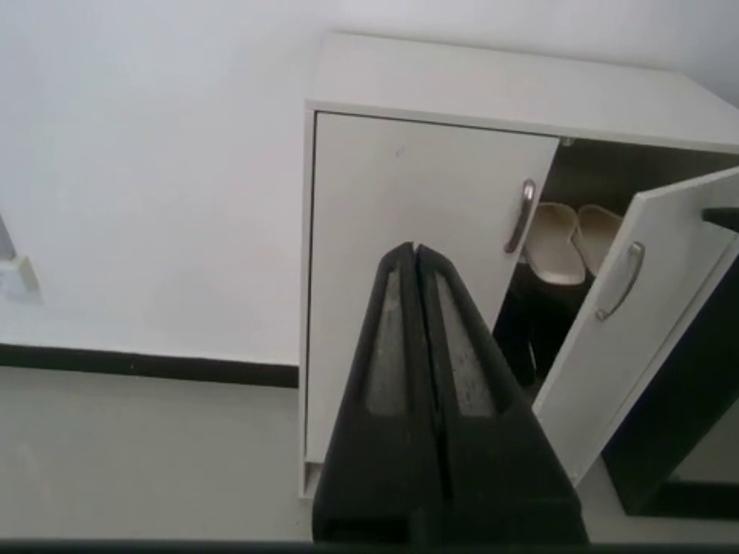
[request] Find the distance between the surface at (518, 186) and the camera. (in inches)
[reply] ~20.7 in
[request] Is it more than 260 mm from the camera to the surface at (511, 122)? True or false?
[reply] True
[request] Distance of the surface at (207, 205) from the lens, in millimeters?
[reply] ~850 mm
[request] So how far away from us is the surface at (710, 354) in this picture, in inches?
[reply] ~30.4 in
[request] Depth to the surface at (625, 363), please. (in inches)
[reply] ~25.4 in
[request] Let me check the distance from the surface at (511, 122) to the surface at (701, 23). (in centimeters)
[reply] ~42.1 cm
